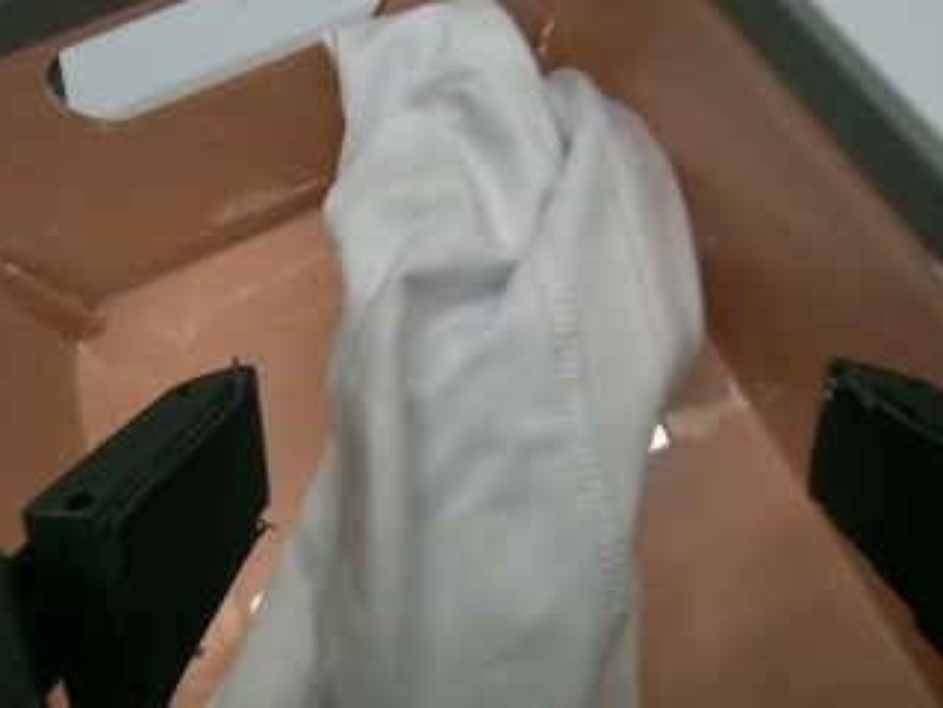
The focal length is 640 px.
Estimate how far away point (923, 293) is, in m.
0.10
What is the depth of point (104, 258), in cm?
19.0
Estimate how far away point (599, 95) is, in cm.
14.0
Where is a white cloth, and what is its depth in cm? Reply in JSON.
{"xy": [452, 597], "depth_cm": 10.0}
